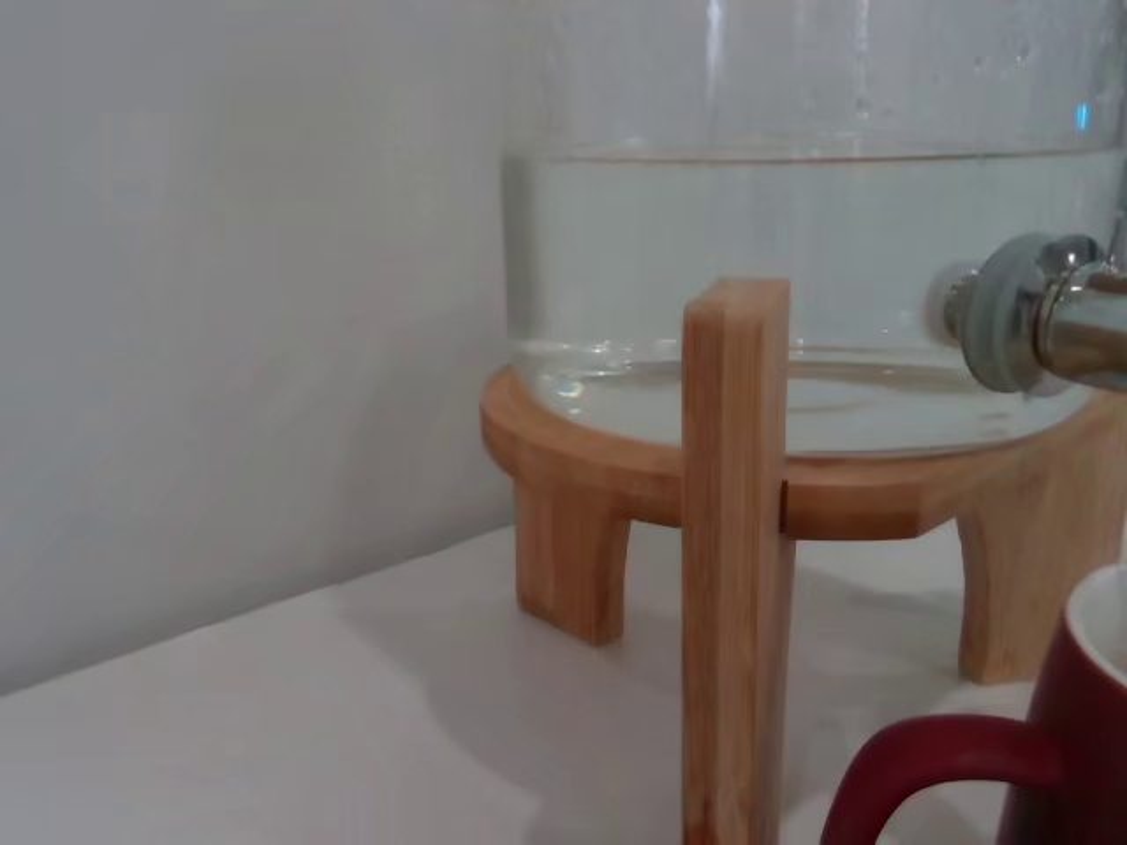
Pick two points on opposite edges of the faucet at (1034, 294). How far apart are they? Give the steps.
Real size ≈ 3.3 cm
Edges: (1034, 233), (1034, 393)
Size in pixels = 393 − 233 = 160 px
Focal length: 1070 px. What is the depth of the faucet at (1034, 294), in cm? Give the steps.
Depth = focal length × real size ÷ size in pixels = 1070 × 3.3 ÷ 160 = 22.1 cm
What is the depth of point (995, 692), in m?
0.33
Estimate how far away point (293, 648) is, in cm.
36.9
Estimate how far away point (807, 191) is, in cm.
22.6
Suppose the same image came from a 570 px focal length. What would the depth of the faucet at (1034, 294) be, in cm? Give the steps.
Depth = focal length × real size ÷ size in pixels = 570 × 3.3 ÷ 160 = 11.8 cm
